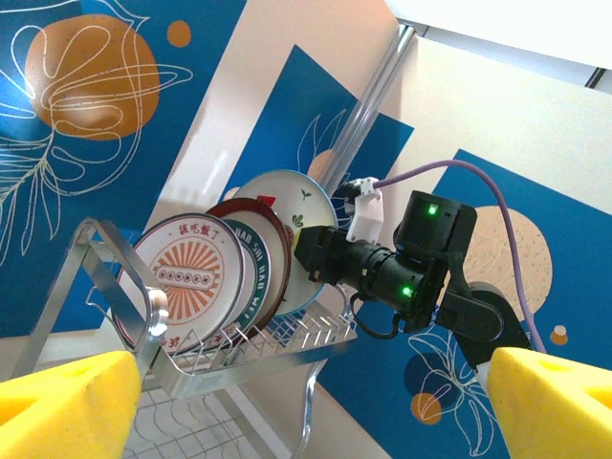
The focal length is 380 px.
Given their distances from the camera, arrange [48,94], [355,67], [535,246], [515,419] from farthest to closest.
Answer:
1. [355,67]
2. [535,246]
3. [48,94]
4. [515,419]

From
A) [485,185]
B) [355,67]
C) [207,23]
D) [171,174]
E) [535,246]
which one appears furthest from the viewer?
[355,67]

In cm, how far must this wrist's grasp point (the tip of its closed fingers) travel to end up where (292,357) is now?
40.5

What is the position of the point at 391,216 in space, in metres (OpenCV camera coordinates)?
(0.189, -0.027, 0.838)

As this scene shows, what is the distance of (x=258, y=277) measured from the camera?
46.9 centimetres

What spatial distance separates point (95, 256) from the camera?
0.457m

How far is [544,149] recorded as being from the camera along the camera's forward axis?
0.690m

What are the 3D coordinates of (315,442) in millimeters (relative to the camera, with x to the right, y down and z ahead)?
(20, 498, 871)

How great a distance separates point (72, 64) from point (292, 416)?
33.33 inches

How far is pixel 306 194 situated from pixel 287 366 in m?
0.226

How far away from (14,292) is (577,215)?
2.993 feet

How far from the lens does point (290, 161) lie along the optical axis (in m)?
0.815

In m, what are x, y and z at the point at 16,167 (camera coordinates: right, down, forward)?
(-0.362, -0.076, 0.465)

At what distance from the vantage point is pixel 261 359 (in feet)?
1.405

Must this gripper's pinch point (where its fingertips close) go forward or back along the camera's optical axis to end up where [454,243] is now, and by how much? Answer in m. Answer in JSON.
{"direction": "forward", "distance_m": 0.268}

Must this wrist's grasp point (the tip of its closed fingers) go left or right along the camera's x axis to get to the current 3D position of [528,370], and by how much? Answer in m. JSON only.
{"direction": "right", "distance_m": 0.045}

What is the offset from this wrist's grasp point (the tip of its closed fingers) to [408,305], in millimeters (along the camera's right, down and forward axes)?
(98, 40, 274)

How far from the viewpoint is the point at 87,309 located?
2.123 feet

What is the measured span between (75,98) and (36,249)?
223mm

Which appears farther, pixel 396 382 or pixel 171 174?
pixel 396 382

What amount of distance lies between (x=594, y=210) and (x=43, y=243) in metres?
0.880

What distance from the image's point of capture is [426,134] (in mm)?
814

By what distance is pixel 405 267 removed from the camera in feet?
1.253

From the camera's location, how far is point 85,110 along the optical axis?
19.14 inches

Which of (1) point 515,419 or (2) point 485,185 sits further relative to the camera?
(2) point 485,185

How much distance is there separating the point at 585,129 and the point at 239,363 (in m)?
0.699

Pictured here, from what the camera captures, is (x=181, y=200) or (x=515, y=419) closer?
(x=515, y=419)
